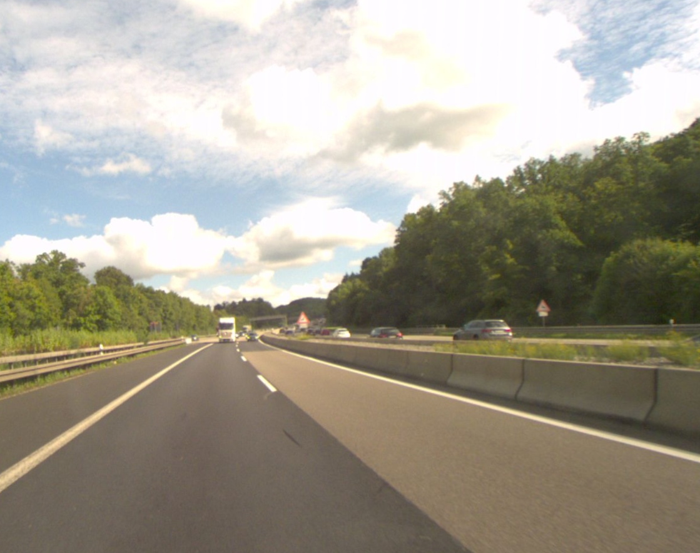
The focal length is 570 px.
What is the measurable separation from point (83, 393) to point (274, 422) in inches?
334

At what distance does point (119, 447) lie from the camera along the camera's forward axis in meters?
7.81

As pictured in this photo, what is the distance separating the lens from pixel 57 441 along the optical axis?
826 centimetres

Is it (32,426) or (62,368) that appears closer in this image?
(32,426)

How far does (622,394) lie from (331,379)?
35.7ft

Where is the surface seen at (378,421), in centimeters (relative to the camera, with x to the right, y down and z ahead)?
(40, 266, 1054)

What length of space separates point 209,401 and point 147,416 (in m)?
2.60

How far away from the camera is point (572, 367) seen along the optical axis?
1263 cm

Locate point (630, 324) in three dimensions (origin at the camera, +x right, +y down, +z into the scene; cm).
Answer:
(2300, 462, 5642)

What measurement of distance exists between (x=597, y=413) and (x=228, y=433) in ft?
19.6

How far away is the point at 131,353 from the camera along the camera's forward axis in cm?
3792

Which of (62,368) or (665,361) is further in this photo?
(62,368)

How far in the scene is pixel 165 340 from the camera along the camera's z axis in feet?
201

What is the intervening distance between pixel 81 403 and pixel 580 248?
86.0 meters

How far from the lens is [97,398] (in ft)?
46.9

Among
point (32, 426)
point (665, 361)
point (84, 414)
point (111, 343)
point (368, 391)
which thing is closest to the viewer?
point (32, 426)

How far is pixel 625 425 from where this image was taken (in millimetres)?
9544

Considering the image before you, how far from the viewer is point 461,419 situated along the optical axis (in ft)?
35.7

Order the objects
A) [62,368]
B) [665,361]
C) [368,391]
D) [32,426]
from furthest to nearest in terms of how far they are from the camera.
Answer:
1. [62,368]
2. [368,391]
3. [665,361]
4. [32,426]

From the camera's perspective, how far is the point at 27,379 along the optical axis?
1805 centimetres

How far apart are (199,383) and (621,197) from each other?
81.7 m

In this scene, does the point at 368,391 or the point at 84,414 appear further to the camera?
the point at 368,391

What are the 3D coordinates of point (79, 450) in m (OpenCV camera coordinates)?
(-4.04, 2.57, 7.61)
